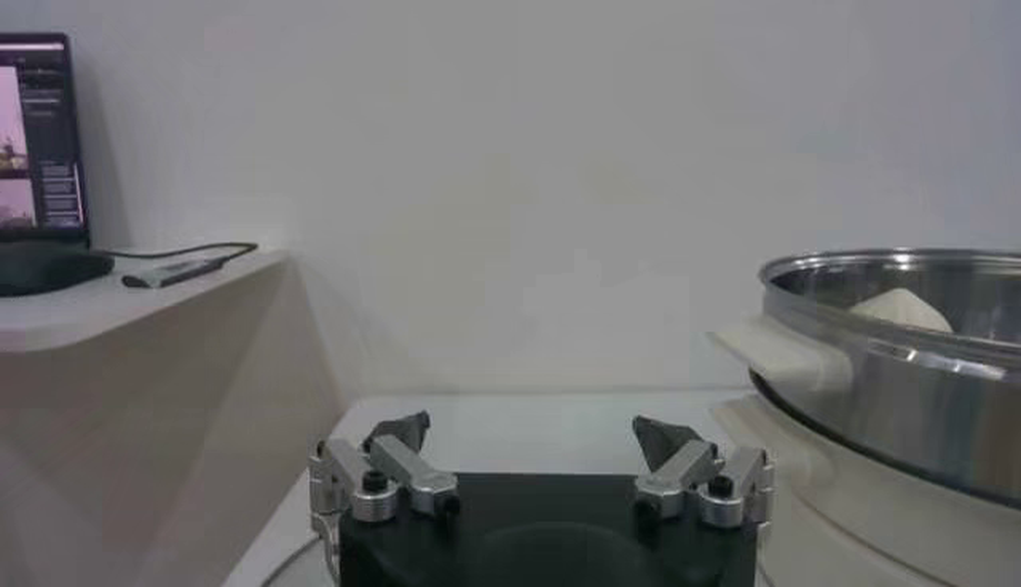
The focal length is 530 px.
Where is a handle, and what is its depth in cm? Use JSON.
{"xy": [803, 366], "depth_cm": 27.5}
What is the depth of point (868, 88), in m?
0.60
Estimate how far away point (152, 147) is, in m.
0.65
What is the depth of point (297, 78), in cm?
62.5
